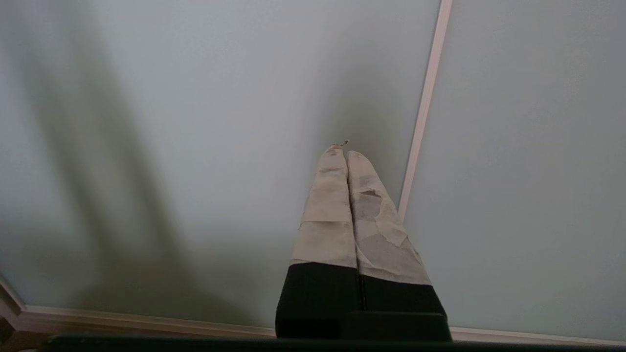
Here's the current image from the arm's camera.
Operator: Range to the spot at pixel column 294, row 27? A rough figure will do. Say it as you would aloud.
Robot: Forty-one centimetres
Operator: Kindly provide the distance between the frame strip @ column 425, row 108 and the spot at pixel column 312, row 90. A rough figure will do. Say it as you would aloud.
Robot: Sixteen centimetres
Operator: Tell me how far into the scene the frame strip @ column 425, row 108 sits, measured from the camera. A rough figure will do. Say it as you would aloud.
Robot: Forty-five centimetres
